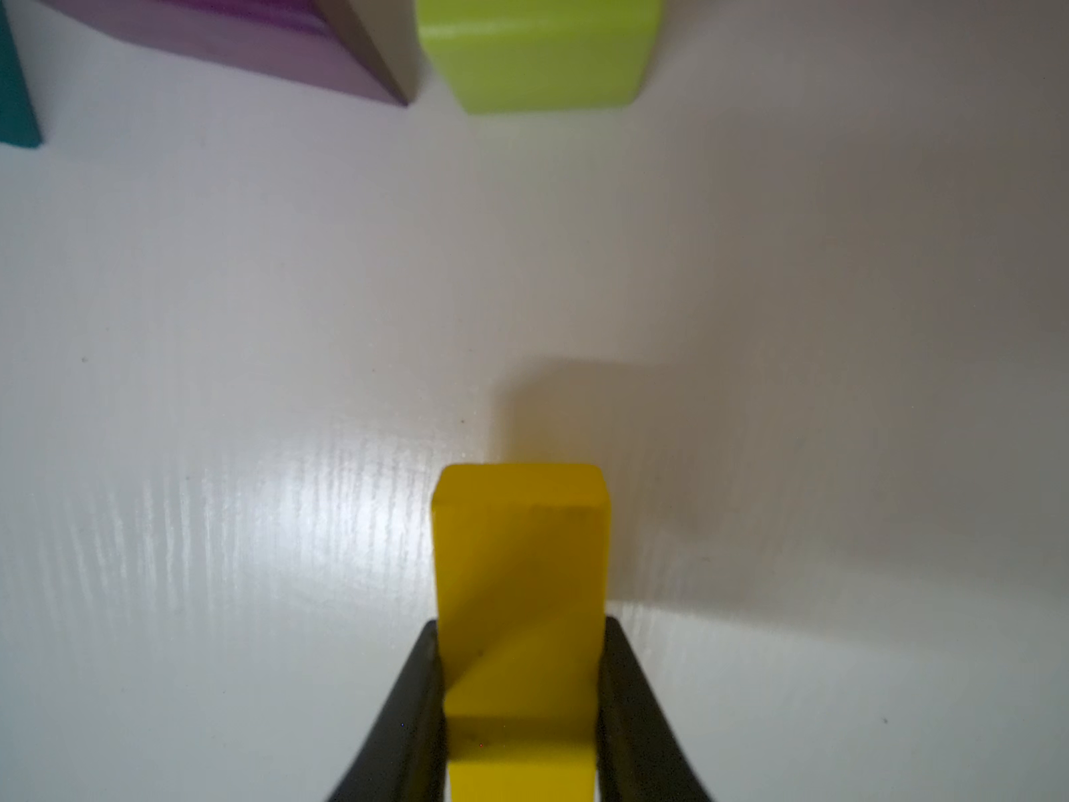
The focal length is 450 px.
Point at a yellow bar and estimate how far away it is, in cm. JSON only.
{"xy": [502, 711], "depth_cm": 8.0}
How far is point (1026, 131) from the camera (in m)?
0.080
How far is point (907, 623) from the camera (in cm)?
10.5
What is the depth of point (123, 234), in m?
0.095
